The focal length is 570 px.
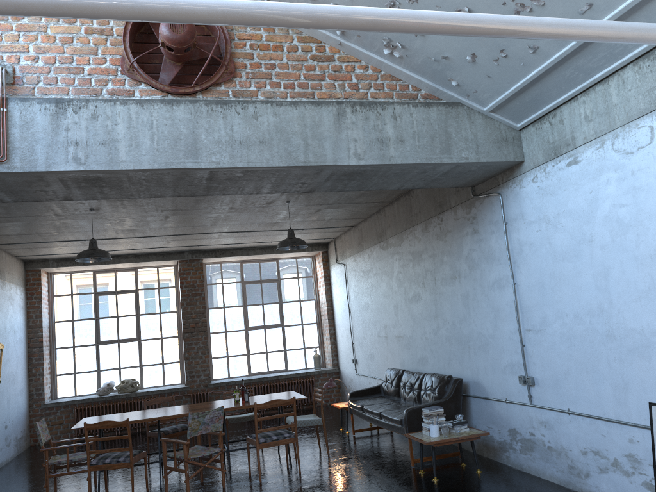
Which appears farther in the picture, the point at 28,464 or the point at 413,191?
the point at 28,464

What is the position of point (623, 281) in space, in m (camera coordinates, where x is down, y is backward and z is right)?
(0.31, -4.92, 2.56)

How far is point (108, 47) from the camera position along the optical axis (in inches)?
209

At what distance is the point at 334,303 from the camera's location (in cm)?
1385

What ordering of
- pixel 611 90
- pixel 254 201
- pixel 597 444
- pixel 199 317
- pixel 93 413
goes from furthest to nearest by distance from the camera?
pixel 199 317
pixel 93 413
pixel 254 201
pixel 597 444
pixel 611 90

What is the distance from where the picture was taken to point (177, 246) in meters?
12.4

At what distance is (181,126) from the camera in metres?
5.27

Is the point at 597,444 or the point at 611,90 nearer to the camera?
the point at 611,90

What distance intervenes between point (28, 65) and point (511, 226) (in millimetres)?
5173

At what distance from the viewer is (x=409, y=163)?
5814 millimetres

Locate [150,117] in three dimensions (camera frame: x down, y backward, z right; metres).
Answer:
(-1.18, -5.21, -1.62)

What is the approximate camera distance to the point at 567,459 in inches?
227

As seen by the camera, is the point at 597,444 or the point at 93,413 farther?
the point at 93,413

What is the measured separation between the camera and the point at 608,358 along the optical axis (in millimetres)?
5137

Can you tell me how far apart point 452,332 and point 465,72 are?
12.5 ft

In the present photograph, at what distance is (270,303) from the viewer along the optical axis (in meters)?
14.4

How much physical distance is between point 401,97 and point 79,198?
3524 millimetres

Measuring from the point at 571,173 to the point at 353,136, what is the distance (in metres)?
2.14

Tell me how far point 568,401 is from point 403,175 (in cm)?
288

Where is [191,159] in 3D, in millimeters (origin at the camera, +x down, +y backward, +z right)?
(-801, -5241, -1256)

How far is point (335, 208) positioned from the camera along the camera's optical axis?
395 inches

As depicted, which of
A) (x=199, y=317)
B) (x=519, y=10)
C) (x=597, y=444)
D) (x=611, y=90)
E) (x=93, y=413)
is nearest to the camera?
(x=519, y=10)

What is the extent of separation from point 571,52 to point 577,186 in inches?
49.3
